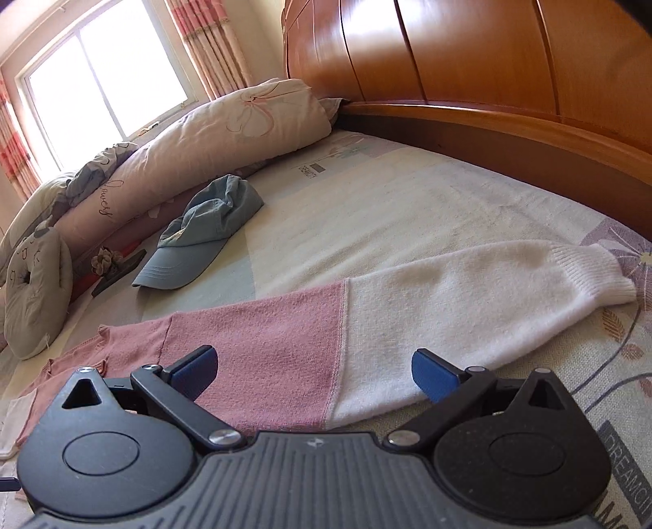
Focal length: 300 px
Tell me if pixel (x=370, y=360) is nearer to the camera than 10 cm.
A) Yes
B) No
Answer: B
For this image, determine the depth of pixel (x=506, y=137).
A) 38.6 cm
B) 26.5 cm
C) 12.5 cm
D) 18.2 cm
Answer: B
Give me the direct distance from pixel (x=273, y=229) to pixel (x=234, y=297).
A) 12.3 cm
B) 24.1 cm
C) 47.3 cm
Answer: A
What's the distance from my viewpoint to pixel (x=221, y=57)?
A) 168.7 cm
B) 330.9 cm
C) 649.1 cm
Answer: A
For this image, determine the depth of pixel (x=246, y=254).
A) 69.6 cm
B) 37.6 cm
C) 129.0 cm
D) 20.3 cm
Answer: B
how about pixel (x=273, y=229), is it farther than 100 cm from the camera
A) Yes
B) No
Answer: B
